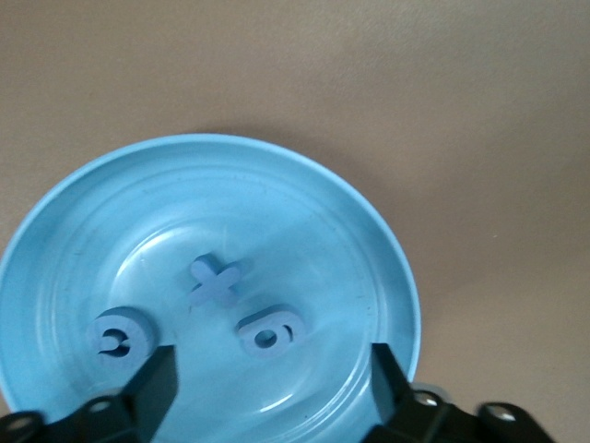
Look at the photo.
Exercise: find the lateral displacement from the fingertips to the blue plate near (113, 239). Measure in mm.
78 left
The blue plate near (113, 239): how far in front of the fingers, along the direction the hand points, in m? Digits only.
0.014
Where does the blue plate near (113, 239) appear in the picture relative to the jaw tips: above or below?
above
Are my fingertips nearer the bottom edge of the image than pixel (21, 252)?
yes
